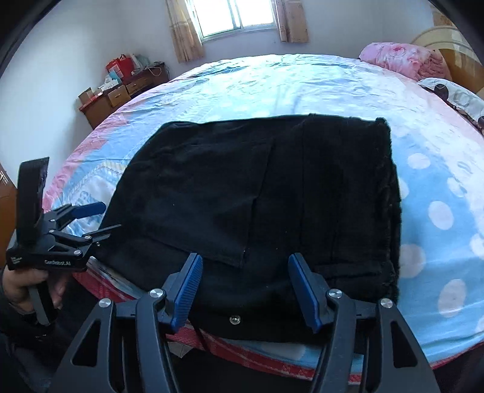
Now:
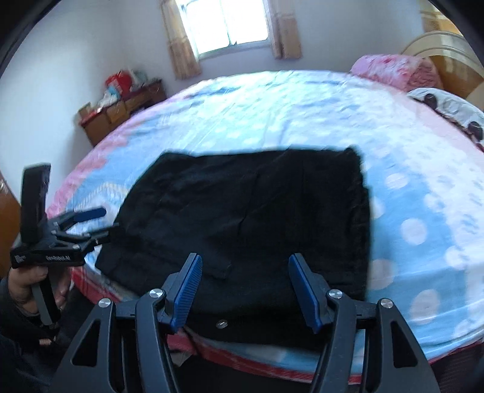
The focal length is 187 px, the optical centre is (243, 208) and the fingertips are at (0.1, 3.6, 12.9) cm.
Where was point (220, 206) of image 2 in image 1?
[231, 181]
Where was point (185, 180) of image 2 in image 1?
[189, 152]
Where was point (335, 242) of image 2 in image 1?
[362, 227]
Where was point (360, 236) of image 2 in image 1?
[390, 219]
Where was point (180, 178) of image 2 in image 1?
[183, 150]
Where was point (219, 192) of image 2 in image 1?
[229, 165]
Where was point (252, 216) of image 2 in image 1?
[267, 193]
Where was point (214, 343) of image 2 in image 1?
[222, 337]
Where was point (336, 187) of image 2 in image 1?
[362, 159]
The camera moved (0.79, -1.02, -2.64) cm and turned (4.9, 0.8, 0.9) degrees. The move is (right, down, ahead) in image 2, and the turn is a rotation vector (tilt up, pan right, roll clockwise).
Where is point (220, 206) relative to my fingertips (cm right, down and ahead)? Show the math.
In image 1: (231, 181)
Lens distortion: small
Corrected for the turn = (231, 181) rotated by (-4.9, -0.8, -0.9) degrees = (228, 197)
Disparity in y = 197 - 206 = -9 px, too small to triangulate
Depth by eye ≈ 18.7 cm
Right of the camera = (x - centre x) * depth / focal length = (220 - 243) * 18.7 / 187 = -2.3 cm
Down from the camera = (y - centre y) * depth / focal length = (206 - 208) * 18.7 / 187 = -0.2 cm
From the fingertips = (right, down, depth) - fingertips = (-2.3, -0.2, 18.7) - (0.1, 3.6, 12.9) = (-2.4, -3.8, 5.8) cm
Between the fingers? no
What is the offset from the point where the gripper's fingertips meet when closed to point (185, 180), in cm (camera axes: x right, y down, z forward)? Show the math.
In image 1: (189, 152)
Lens distortion: too large to triangulate
Depth by eye ≈ 21.6 cm
Right of the camera ≈ -7.0 cm
Down from the camera ≈ -3.4 cm
From the fingertips = (right, down, depth) - fingertips = (-7.0, -3.4, 21.6) - (0.1, 3.6, 12.9) = (-7.1, -7.0, 8.7) cm
Between the fingers? no
